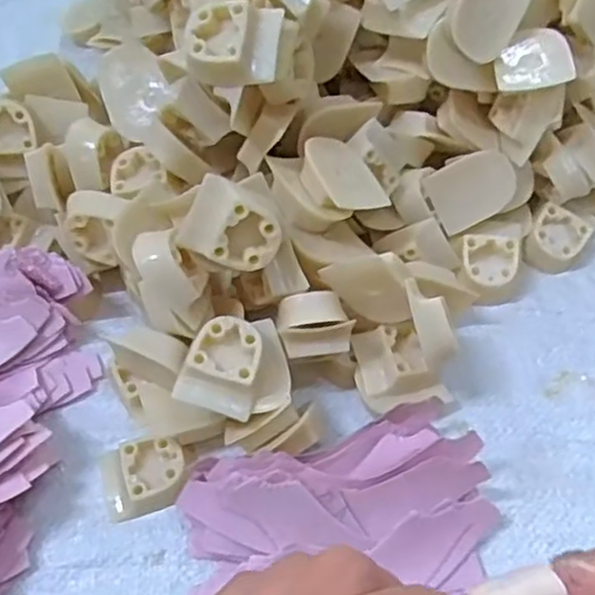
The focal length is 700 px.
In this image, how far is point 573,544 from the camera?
330 millimetres

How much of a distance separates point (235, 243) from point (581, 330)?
204 millimetres

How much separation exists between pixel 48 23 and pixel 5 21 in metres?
0.030

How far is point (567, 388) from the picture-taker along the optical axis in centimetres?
37.1

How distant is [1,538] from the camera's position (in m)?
0.319

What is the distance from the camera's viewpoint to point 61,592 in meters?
0.316

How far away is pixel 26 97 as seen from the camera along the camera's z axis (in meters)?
0.418

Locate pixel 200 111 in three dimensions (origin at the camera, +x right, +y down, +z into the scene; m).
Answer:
(-0.048, -0.092, 0.348)

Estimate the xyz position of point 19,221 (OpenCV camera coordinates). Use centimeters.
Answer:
(-15.4, -4.2, 38.9)

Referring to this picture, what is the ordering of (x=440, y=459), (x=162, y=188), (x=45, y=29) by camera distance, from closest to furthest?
(x=440, y=459), (x=162, y=188), (x=45, y=29)

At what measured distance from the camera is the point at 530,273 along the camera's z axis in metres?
0.409

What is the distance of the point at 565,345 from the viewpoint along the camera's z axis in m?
0.385

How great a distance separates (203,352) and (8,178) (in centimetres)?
18.3

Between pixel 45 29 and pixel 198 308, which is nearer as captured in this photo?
pixel 198 308

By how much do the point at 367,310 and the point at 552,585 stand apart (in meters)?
0.175

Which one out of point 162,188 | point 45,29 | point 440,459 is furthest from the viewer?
point 45,29

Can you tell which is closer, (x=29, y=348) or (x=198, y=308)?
(x=198, y=308)

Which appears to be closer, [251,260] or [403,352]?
[251,260]

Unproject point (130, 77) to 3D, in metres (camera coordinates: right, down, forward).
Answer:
(-0.094, -0.124, 0.398)

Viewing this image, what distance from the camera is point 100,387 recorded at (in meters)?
0.369

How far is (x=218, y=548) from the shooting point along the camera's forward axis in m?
0.316

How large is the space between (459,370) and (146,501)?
17.4cm

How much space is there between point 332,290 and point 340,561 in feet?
0.578
